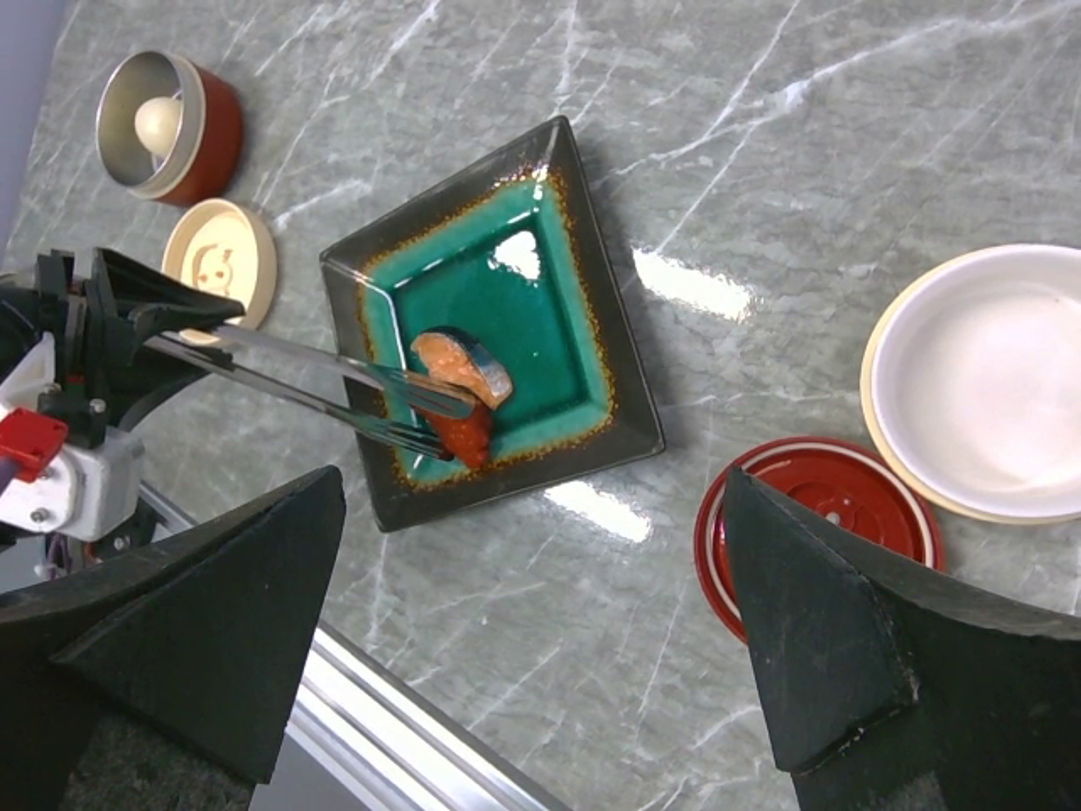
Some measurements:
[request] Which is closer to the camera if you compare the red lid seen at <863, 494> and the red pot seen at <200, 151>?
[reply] The red lid
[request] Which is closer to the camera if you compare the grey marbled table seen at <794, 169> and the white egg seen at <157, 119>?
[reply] The grey marbled table
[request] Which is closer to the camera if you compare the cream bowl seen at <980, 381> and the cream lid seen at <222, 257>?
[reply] The cream bowl
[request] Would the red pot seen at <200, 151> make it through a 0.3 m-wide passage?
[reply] Yes
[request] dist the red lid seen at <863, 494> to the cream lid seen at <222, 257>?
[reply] Approximately 506 mm
